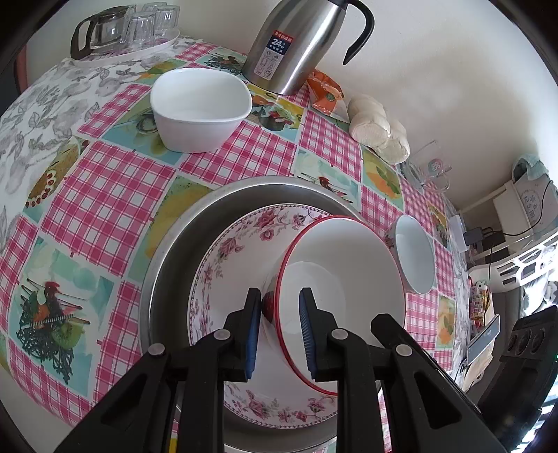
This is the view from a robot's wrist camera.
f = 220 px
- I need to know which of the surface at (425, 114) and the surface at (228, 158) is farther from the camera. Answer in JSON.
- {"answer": "surface at (425, 114)"}
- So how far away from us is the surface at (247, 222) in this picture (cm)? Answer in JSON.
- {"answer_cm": 14.9}
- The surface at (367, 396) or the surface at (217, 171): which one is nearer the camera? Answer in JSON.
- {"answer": "surface at (367, 396)"}
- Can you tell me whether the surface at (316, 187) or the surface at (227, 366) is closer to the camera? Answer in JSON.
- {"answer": "surface at (227, 366)"}
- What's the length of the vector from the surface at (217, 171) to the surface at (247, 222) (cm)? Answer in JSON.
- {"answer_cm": 10.8}
